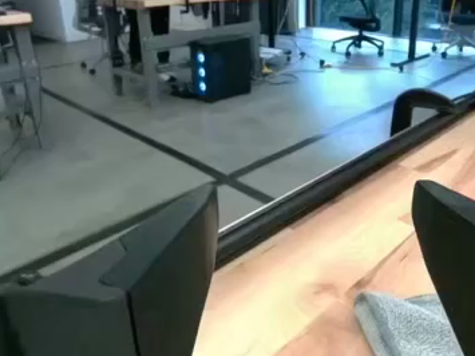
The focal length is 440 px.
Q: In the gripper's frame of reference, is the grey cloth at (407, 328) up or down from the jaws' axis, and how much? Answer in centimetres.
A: Go 16.5 cm down.
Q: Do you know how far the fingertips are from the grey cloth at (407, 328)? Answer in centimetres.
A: I'd put it at 22.0 cm.
